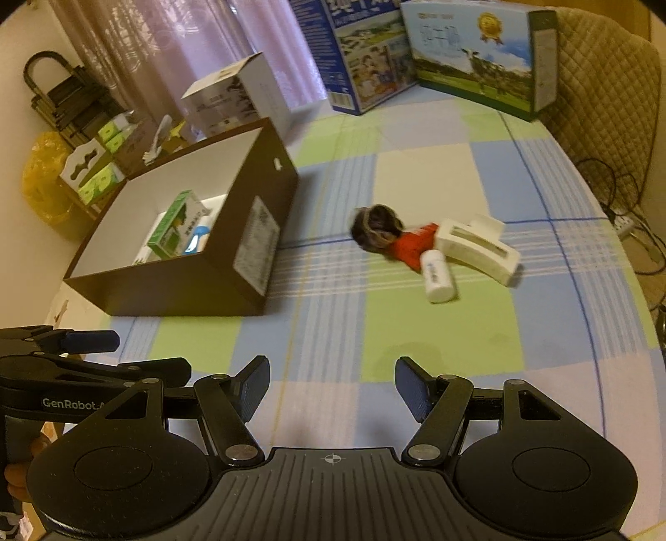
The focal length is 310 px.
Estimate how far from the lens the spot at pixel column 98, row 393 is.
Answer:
roughly 10.2 cm
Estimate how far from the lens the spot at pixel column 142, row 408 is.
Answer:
roughly 7.2 cm
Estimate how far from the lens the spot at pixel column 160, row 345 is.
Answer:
roughly 37.7 cm
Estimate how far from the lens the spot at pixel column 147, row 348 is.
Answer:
roughly 38.1 cm
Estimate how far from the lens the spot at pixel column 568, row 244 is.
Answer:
roughly 27.3 cm
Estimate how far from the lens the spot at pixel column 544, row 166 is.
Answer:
roughly 33.9 cm
